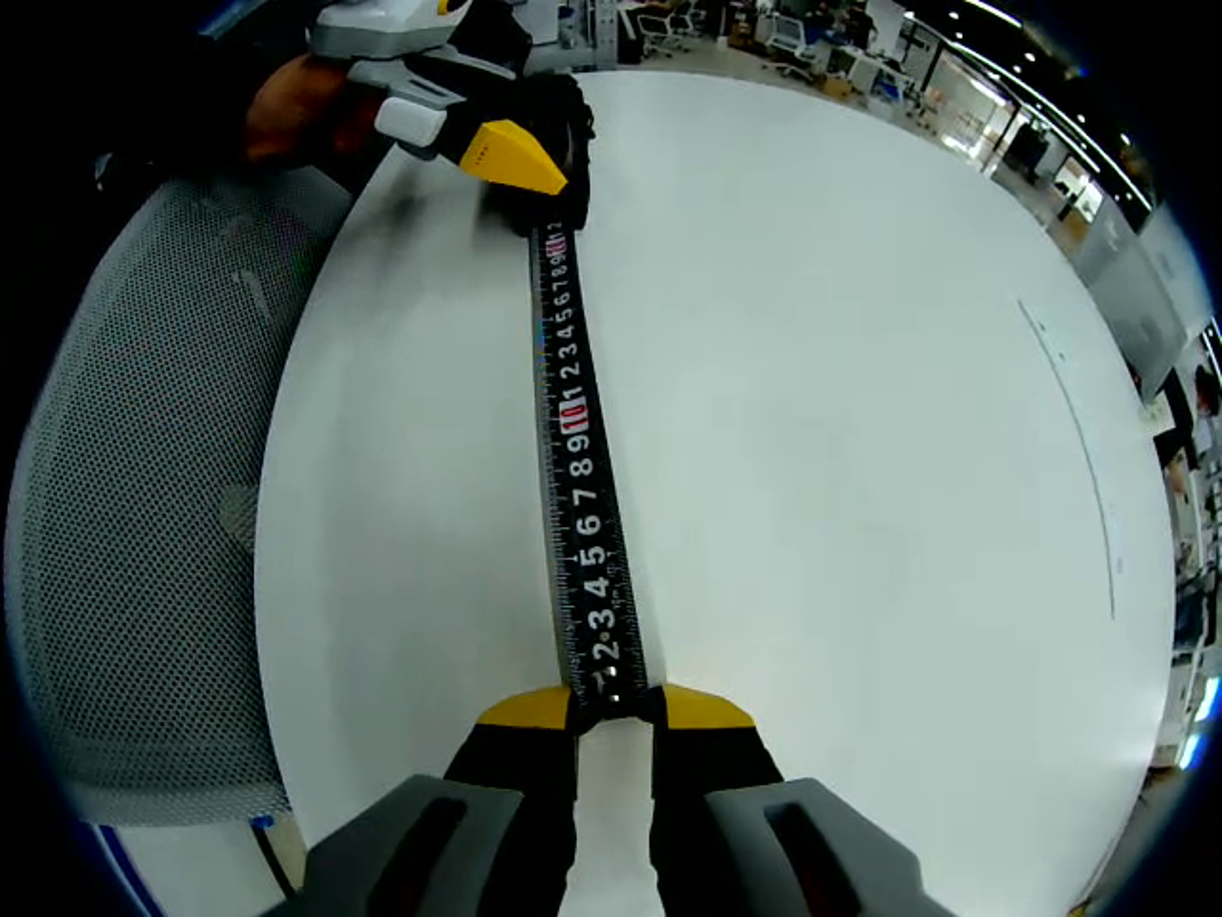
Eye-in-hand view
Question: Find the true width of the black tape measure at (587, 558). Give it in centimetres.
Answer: 2.1 centimetres

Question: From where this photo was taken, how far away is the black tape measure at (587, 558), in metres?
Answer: 0.119 metres

